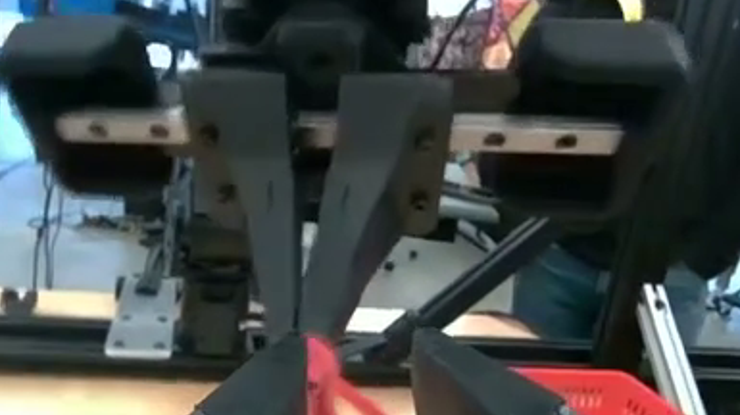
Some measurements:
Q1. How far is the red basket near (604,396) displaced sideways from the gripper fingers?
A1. right by 21.2 cm

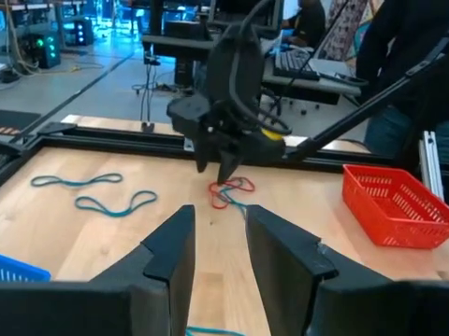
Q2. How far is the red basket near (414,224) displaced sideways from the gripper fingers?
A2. right by 27.6 cm

